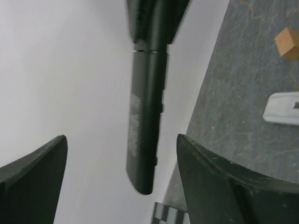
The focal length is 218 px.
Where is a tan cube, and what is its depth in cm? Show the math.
Pixel: (291, 44)
Edges: (283, 30), (297, 59)
Apparent span = √((297 − 283)² + (59 − 30)²) = 32 px
Physical span ≈ 5.4 cm
Depth = focal length × physical span / apparent span = 218 × 5.4 / 32 = 36.8 cm
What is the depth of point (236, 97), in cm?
46.8
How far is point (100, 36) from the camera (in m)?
0.61
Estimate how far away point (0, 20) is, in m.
0.56
